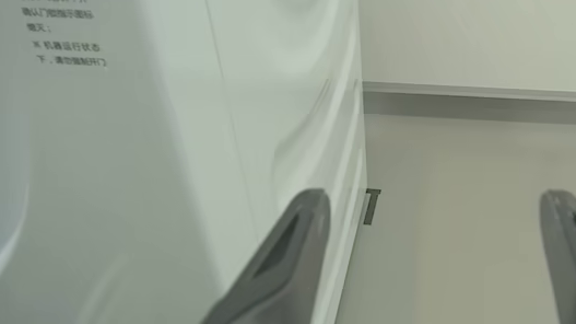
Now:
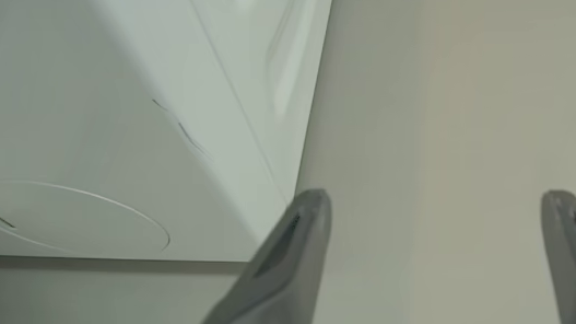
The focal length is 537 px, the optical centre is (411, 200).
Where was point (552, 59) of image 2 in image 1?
[523, 316]
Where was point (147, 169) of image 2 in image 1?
out of view
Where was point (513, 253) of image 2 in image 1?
out of view
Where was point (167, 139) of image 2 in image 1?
out of view
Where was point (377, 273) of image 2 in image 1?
out of view
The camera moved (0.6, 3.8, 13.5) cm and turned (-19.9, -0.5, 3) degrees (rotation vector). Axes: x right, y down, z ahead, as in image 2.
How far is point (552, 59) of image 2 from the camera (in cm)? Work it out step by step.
In image 1: (523, 316)
Lens distortion: small
Without the rotation = (523, 316) rotated by (19.9, 0.5, -3) degrees = (528, 121)
Disparity in y = 121 - 59 = 62 px
Pixels from centre = 121 - 200 = -79 px
Depth = (focal length × move down - pixels from centre × move ahead) / disparity = (537 × 3.8 - (-79) × 13.5) / 62 = (2040.6 - (-1066.5)) / 62 = 3107.1 / 62 = 50.1 cm
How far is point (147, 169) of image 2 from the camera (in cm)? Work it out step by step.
In image 1: out of view, so can't triangulate
Estimated depth ≈ 26.6 cm
